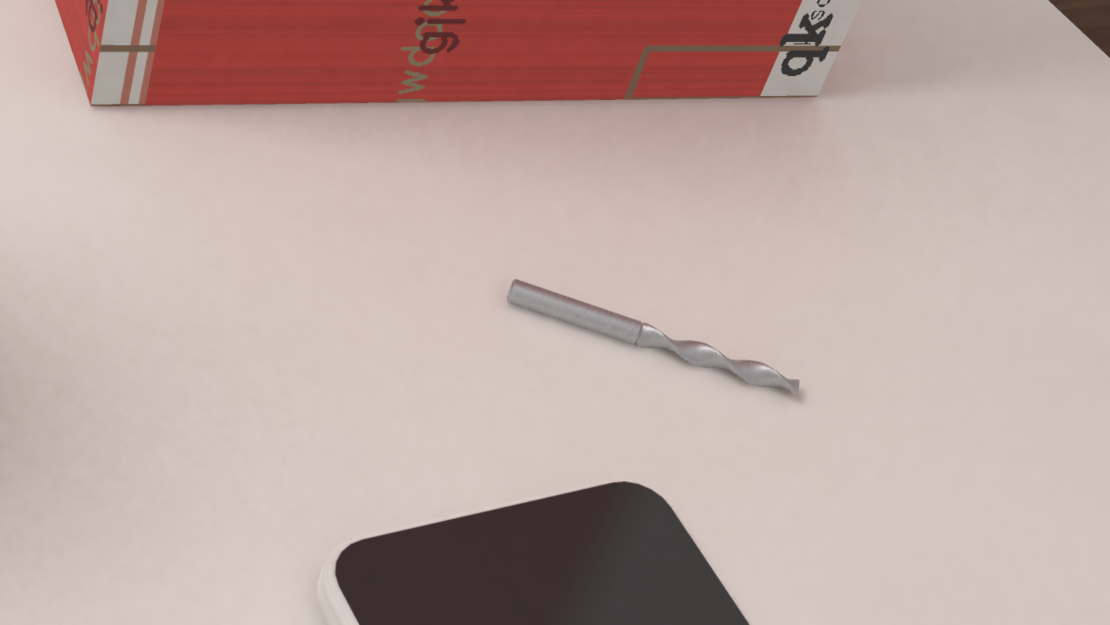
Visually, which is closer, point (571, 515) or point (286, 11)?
point (571, 515)

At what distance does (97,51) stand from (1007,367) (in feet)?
0.724

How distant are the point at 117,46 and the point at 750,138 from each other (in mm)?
164

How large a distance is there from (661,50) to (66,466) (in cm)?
19.8

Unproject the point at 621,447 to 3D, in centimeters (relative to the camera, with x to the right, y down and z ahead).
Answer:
(1.4, 2.8, 42.0)

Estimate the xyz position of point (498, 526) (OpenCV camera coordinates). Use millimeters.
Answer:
(-11, 40, 383)

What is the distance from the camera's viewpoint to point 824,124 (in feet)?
1.738

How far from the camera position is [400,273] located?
0.440 m

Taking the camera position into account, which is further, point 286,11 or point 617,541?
point 286,11

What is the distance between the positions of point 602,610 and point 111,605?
89mm

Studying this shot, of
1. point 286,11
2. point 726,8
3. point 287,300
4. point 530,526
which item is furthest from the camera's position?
point 726,8

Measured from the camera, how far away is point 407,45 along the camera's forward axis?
0.471 m

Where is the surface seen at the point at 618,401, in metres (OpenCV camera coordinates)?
(0.014, 0.019, 0.430)

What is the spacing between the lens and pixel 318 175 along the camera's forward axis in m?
0.456

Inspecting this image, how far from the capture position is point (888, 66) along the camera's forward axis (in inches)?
22.06

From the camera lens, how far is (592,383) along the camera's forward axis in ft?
1.417

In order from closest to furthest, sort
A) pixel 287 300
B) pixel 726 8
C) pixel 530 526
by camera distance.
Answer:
1. pixel 530 526
2. pixel 287 300
3. pixel 726 8

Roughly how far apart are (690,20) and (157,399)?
177 millimetres

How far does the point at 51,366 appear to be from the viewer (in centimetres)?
39.2

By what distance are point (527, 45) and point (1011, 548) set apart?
0.537 ft

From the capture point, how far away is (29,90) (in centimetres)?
44.9

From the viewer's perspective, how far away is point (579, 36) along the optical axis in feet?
1.605

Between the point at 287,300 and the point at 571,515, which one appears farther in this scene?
the point at 287,300
